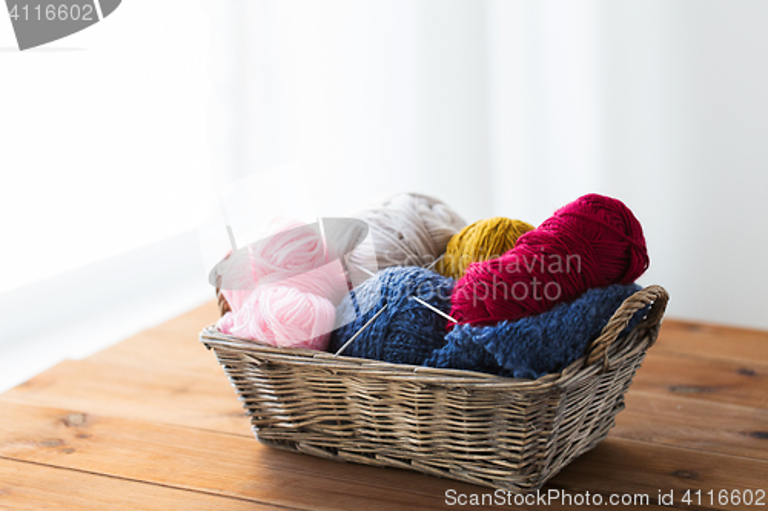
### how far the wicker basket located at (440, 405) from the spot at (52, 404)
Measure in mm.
Just about 432 millimetres.

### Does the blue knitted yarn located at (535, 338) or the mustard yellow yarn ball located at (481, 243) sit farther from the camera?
The mustard yellow yarn ball, by depth.

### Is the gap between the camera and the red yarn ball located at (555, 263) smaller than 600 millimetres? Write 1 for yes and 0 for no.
0

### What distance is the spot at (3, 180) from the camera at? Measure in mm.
Close to 1369 millimetres.

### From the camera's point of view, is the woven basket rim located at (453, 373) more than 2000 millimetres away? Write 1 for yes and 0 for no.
0

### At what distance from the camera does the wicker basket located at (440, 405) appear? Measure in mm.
920 millimetres, roughly.

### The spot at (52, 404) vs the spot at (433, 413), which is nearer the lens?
The spot at (433, 413), it seems.

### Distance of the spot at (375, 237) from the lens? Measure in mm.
The depth is 1056 millimetres.

